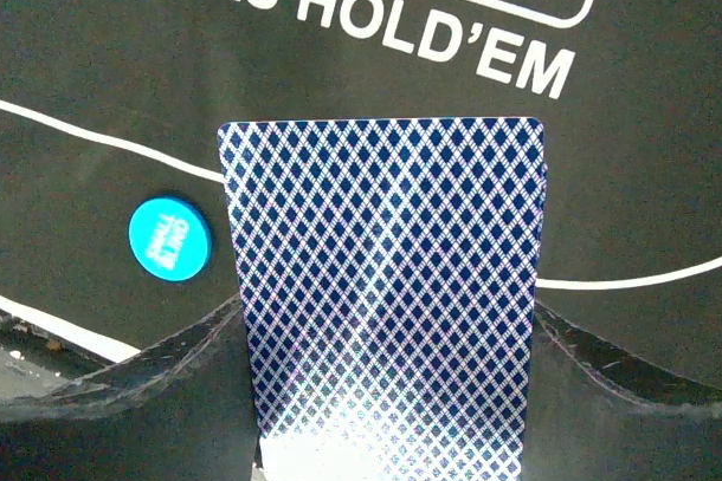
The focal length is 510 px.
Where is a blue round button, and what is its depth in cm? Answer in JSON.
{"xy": [169, 232], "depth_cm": 29.6}
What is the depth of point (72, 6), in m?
0.274
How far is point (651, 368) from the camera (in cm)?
8.2
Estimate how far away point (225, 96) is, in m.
0.274
